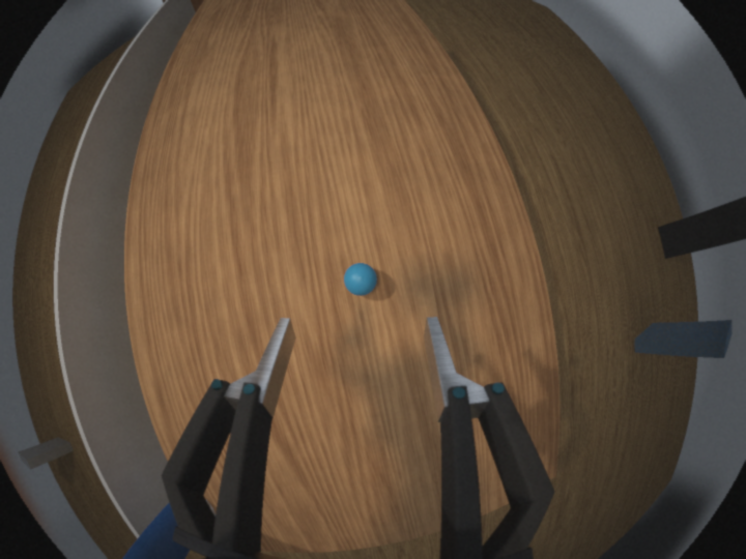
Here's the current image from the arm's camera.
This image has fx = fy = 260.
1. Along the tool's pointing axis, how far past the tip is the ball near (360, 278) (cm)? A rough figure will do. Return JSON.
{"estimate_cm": 15}
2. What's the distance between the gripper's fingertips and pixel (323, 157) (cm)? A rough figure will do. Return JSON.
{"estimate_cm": 31}
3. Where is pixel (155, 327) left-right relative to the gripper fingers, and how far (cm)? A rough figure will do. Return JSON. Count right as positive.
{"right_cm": -33}
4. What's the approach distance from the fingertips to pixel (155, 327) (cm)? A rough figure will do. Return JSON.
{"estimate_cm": 12}
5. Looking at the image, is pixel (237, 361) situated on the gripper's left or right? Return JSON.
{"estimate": "left"}
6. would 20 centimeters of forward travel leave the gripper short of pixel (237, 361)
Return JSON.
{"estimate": false}
